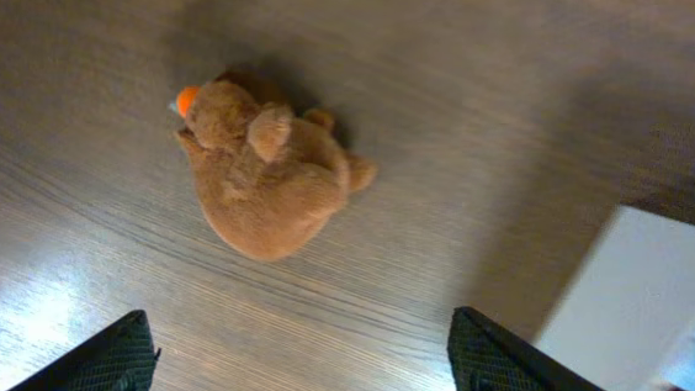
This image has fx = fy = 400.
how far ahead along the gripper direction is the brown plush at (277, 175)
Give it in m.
0.124 metres
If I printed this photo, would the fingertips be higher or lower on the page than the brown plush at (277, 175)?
Lower
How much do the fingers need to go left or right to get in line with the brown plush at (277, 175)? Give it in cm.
Left: 1.4 centimetres
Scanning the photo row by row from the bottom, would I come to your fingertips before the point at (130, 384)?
No
